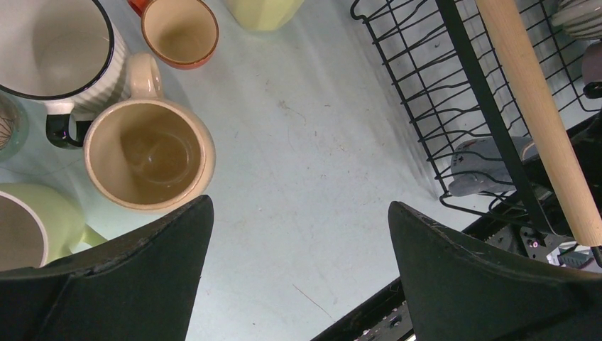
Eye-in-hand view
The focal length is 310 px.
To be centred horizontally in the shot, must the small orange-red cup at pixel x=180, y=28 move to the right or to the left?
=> right
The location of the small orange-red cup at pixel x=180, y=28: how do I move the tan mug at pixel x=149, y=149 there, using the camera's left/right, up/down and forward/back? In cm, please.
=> 3.2 to the right; 12.1 up; 0.2 back
